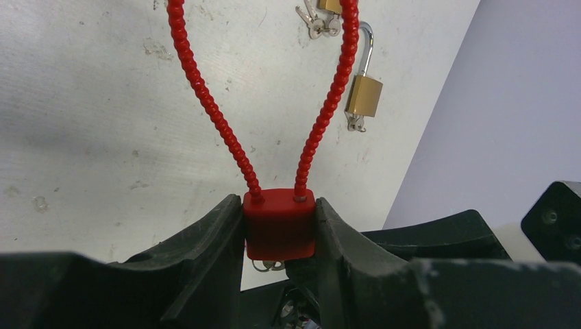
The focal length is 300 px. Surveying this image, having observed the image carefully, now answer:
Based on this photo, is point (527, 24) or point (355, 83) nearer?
point (355, 83)

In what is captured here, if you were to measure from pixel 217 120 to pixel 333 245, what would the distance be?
0.067 m

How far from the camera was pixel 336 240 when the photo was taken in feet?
0.288

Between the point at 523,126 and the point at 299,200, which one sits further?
the point at 523,126

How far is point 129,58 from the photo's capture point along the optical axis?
19.1 centimetres

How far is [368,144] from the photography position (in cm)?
50.1

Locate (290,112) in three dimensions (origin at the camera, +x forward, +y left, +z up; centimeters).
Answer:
(32.6, -0.1, 6.1)

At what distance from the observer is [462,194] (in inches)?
26.88

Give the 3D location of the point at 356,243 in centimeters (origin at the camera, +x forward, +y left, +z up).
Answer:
(8.6, -2.0, -2.2)

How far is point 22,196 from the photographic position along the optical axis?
6.88 inches

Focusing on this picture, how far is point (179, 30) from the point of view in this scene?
0.099 m

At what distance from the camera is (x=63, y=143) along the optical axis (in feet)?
0.591

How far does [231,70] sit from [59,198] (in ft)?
0.508

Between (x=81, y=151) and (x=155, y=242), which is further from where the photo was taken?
(x=155, y=242)

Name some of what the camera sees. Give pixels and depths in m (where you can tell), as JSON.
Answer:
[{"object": "red padlock", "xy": [279, 229], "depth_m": 0.129}, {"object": "small metal key", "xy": [265, 266]}]

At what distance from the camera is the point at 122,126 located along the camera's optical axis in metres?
0.202

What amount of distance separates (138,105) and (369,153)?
0.396m

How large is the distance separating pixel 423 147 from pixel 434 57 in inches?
9.41
